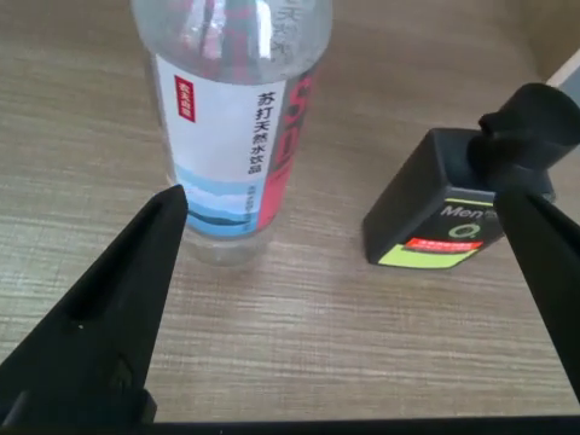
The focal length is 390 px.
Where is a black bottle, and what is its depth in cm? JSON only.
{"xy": [436, 207], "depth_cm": 17.8}
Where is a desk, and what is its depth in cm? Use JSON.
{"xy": [19, 230], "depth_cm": 20.6}
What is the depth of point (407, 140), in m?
0.29
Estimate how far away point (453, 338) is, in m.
0.23
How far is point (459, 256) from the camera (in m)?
0.23
